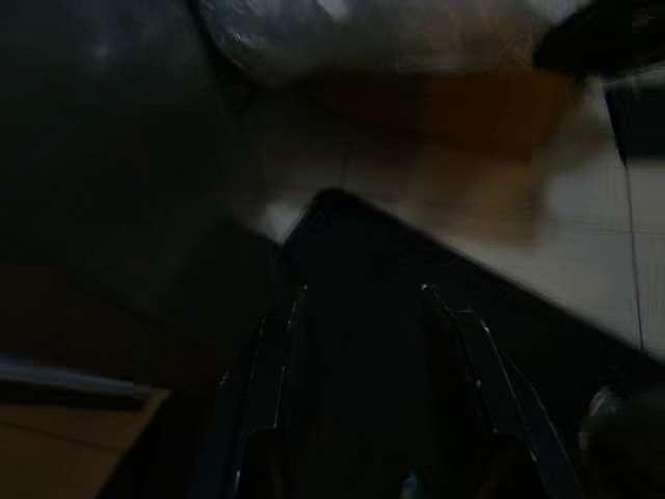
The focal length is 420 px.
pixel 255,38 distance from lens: 0.566 m
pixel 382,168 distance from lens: 0.880 m
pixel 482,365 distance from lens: 0.075 m
